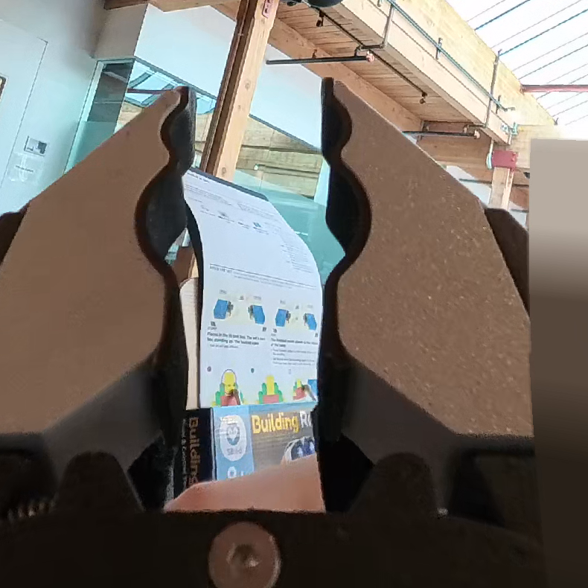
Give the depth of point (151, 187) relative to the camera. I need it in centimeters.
10 cm
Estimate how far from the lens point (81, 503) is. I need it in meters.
0.06 m
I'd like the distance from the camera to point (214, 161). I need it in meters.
3.79 m
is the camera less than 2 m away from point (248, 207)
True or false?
true
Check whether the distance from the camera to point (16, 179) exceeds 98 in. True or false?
true
